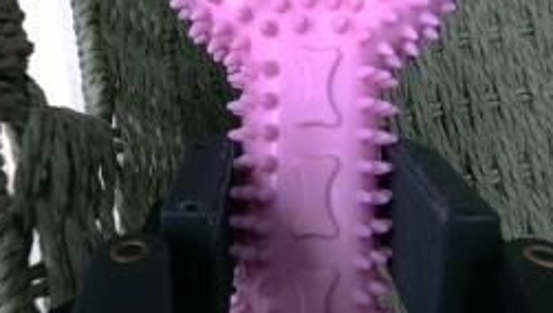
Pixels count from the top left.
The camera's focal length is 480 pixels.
Prompt: Of the two, the point at 93,137 and the point at 157,164, which is closest to the camera?
Response: The point at 93,137

Prompt: How distant is the point at 93,137 from the point at 100,250?
Response: 31 millimeters

Prompt: Camera-to-point at 382,228 range?
Response: 81 millimeters

Prompt: Would you say the point at 164,228 lies more than 46 millimeters from where the camera is?
Response: Yes

Prompt: Estimate how far from the lens the point at 349,18 is.
Response: 80 millimeters

Prompt: Estimate the distance between the camera and the point at 100,250.
Response: 65 millimeters

Prompt: Depth reading at the point at 373,122?
Response: 81 millimeters

